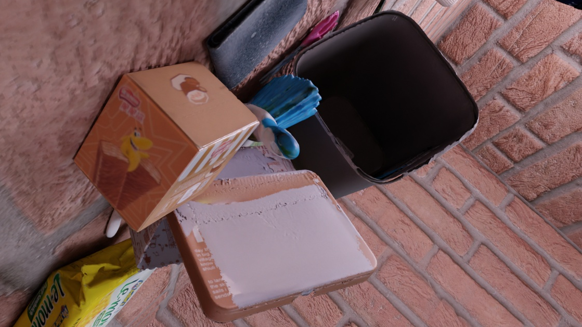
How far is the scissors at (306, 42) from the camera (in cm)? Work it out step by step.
Opposite edges: (259, 79), (339, 15)
Actual size across the view ≈ 12.6 cm
Apparent size = √((339 - 259)² + (79 - 15)²) = 102 px
Focal length ≈ 480 px
Depth = focal length × actual size / apparent size = 480 × 12.6 / 102 = 59.3 cm
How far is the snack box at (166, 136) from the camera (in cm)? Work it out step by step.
Opposite edges: (101, 194), (217, 78)
Actual size across the view ≈ 12.9 cm
Apparent size = √((217 - 101)² + (194 - 78)²) = 164 px
Depth = focal length × actual size / apparent size = 480 × 12.9 / 164 = 37.8 cm
